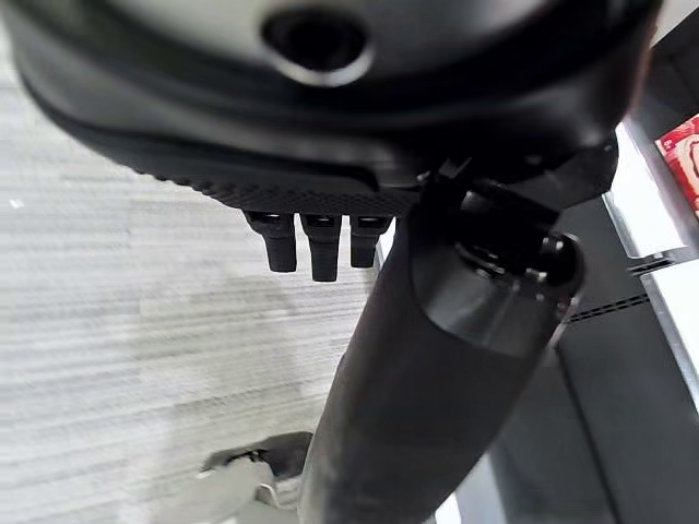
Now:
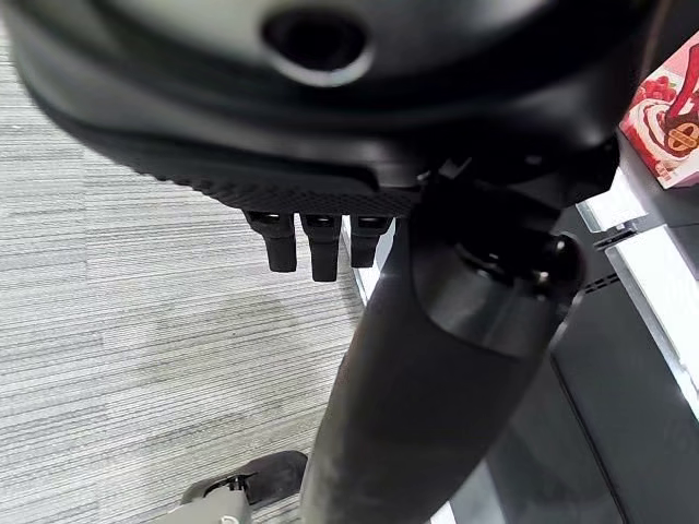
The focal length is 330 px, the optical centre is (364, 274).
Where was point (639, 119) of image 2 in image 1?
[685, 153]
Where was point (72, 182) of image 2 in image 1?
hidden
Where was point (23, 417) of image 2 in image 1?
[62, 373]
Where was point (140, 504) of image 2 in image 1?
[164, 467]
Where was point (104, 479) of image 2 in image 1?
[133, 439]
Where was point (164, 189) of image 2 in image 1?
hidden
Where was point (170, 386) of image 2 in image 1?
[199, 358]
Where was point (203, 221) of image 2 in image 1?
hidden
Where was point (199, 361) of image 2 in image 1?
[226, 338]
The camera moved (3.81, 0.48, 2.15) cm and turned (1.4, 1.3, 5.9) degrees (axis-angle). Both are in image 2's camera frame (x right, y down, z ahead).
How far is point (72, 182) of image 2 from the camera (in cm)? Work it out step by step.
In image 1: hidden, so can't triangulate
Depth ≈ 65.4 cm
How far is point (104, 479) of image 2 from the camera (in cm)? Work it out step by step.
In image 1: (133, 439)
Lens distortion: small
Without the rotation = (133, 439) rotated by (-1.4, -1.3, -5.9) degrees = (138, 476)
Disparity in x = 138 - 104 = 34 px
Pixels from centre = 138 - 364 = -226 px
Depth = (focal length * move right - pixels from centre * move ahead) / disparity = (330 * 3.81 - (-226) * 2.15) / 34 = (1257.3 - (-485.9)) / 34 = 1743.2 / 34 = 51.3 cm
